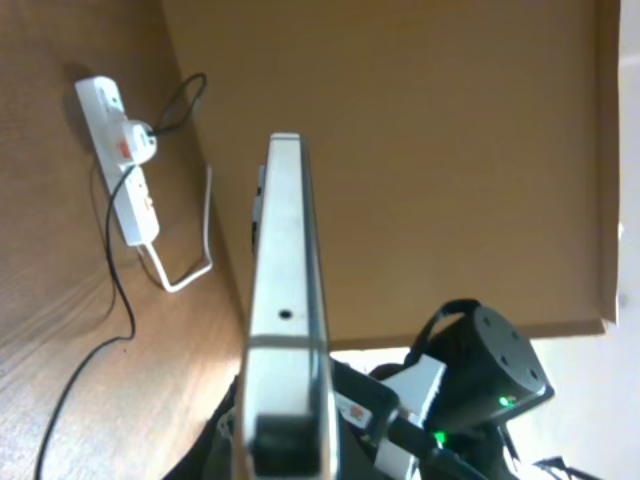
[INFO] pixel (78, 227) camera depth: 0.440 metres.
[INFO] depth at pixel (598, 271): 0.918 metres.
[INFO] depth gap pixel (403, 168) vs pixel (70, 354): 0.485 metres.
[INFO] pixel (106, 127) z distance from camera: 0.488 metres.
